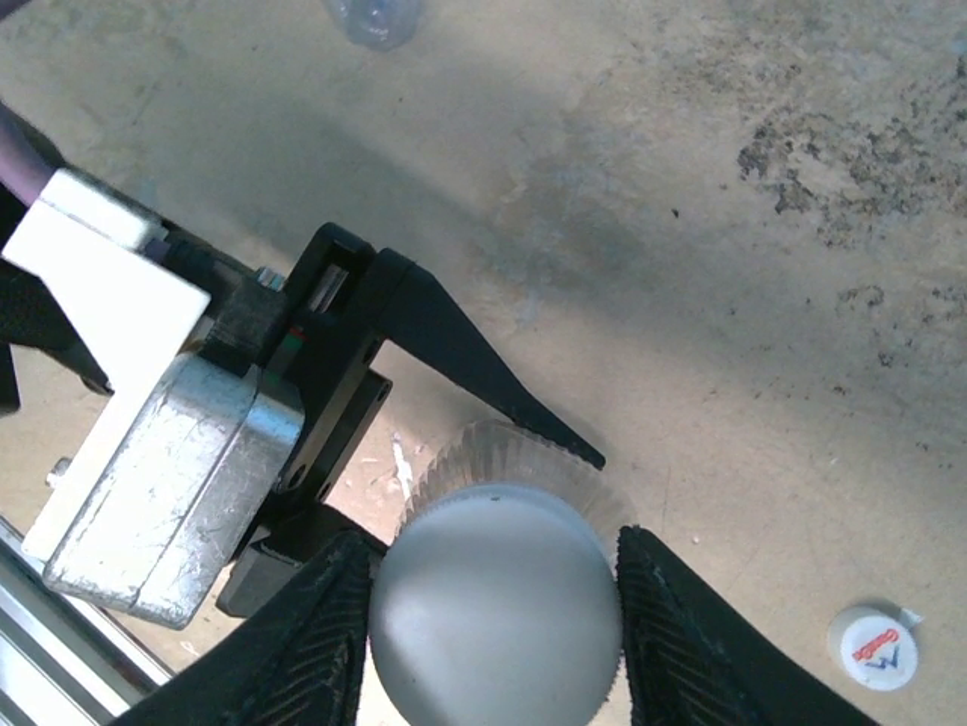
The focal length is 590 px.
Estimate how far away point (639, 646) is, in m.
0.082
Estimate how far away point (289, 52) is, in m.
0.339
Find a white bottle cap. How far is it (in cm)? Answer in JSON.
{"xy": [496, 605], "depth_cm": 9.0}
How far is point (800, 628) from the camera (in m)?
0.270
